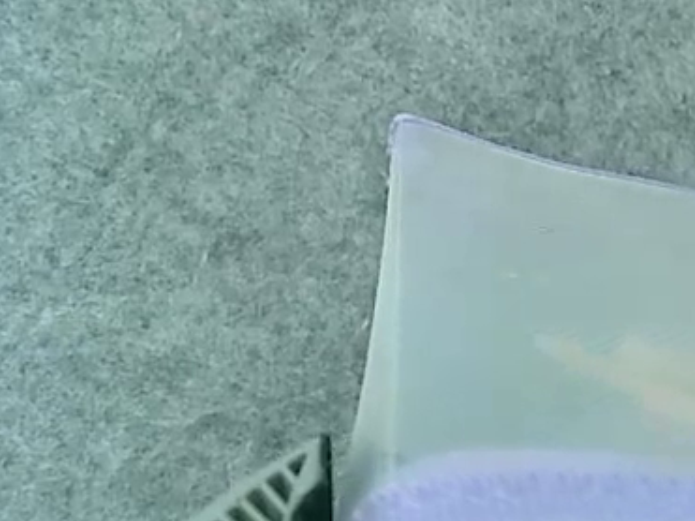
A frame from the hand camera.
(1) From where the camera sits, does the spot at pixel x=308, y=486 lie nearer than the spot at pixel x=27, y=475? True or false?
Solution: true
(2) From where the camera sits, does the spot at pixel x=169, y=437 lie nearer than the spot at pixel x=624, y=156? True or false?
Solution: true
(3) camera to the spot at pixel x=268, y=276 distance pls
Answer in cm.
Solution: about 26.9 centimeters
